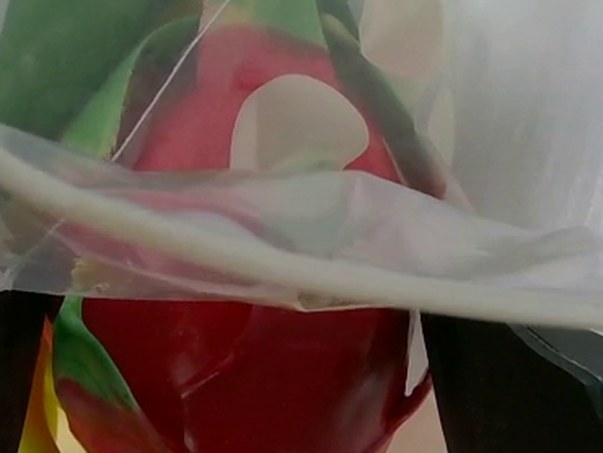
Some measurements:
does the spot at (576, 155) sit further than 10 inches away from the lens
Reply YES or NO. NO
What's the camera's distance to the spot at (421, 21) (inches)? 7.1 inches.
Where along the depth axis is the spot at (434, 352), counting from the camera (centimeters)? Close to 14.0 centimeters.
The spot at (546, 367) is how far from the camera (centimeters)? 9.0 centimeters from the camera.
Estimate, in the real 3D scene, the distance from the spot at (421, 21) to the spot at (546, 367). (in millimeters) About 119 millimeters, straight-line.
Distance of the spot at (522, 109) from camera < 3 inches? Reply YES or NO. NO
